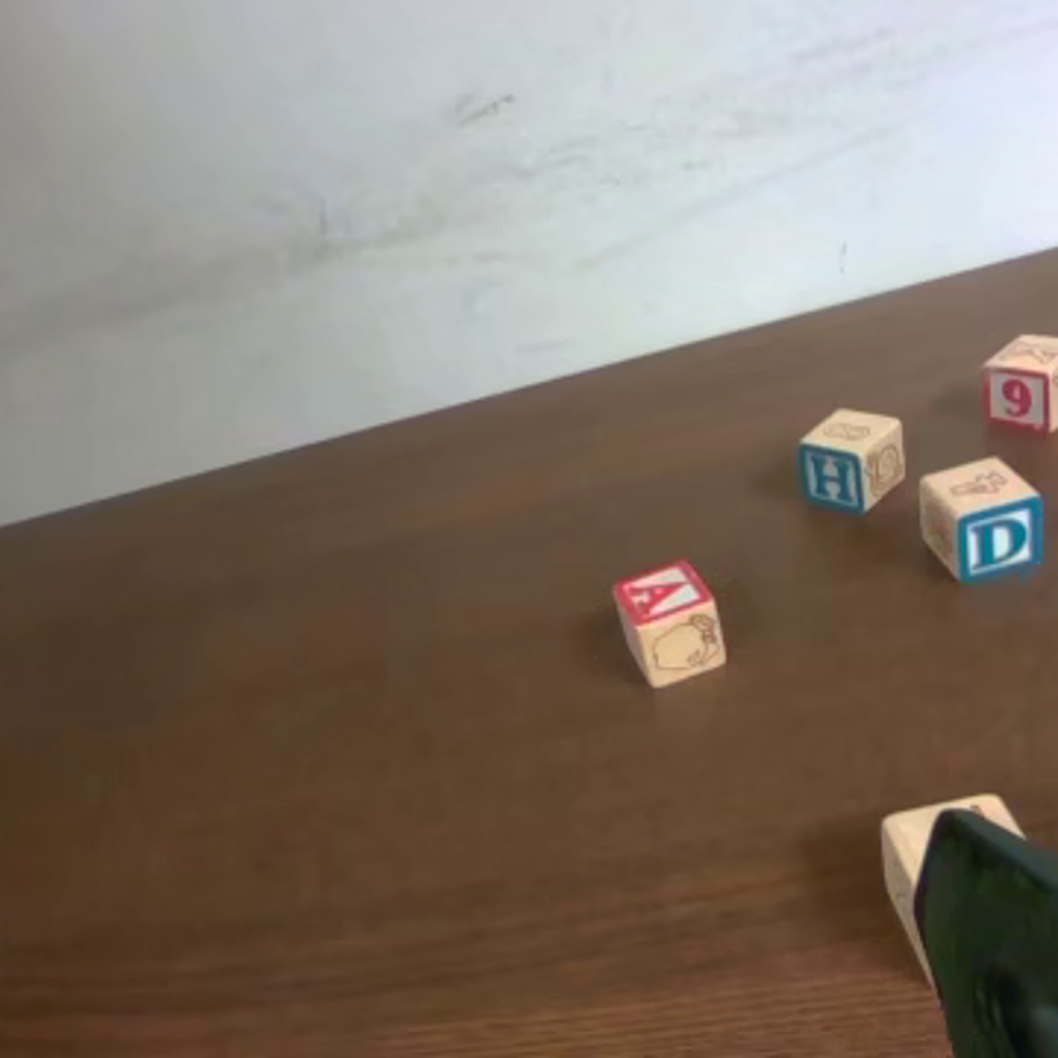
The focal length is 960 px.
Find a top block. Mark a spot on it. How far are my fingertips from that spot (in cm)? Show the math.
Where the fingertips would meet: pixel (448, 869), depth ~ 9.5 cm
Top block: pixel (1038, 365), depth ~ 40.1 cm
Forward = object depth - fingertip depth = 40.1 - 9.5 = 30.6 cm
Right of the fingertips ~ 24.7 cm
Down from the fingertips ~ -10.4 cm
Total distance = sqrt(forward**2 + right**2 + down**2) = sqrt(30.6**2 + 24.7**2 + (-10.4)**2) = 40.7 cm
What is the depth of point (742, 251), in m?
0.570
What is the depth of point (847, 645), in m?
0.341
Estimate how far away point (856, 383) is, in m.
0.496
